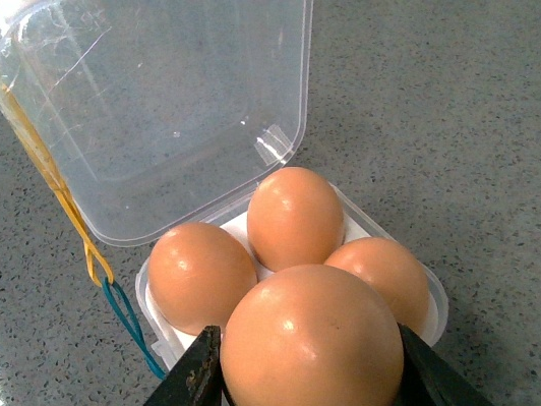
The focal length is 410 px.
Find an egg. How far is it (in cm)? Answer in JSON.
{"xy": [312, 359], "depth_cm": 7.6}
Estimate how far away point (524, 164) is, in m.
0.238
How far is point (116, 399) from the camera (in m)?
0.178
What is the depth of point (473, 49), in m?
0.317
